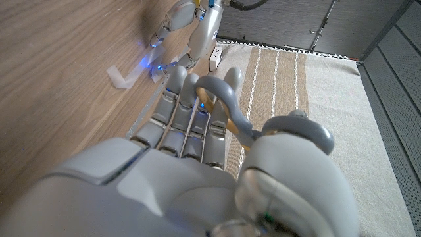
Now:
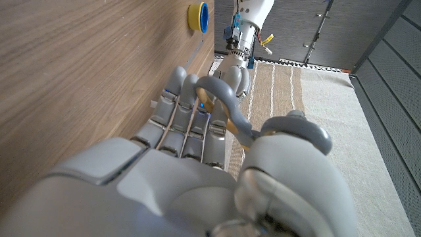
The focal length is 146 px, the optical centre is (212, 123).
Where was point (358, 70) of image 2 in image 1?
[367, 59]
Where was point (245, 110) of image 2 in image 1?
[247, 97]
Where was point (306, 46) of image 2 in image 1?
[313, 32]
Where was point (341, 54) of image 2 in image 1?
[349, 42]
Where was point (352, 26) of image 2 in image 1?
[364, 10]
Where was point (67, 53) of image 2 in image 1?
[54, 24]
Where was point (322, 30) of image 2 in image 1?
[331, 15]
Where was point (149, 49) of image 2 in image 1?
[146, 27]
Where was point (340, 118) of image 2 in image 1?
[344, 106]
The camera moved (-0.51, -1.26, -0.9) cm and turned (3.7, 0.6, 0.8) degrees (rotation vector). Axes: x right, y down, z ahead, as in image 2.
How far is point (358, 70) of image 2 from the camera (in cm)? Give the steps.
In image 1: (367, 59)
Lens distortion: small, but non-square pixels can throw off triangulation
Depth ≈ 177.4 cm
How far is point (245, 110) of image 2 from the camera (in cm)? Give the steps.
In image 1: (247, 97)
Lens distortion: small
Corrected for the turn = (247, 97) rotated by (-3.7, -0.6, -0.8) degrees = (245, 106)
Disparity in y = 106 − 110 = -4 px, too small to triangulate
Depth ≈ 74.8 cm
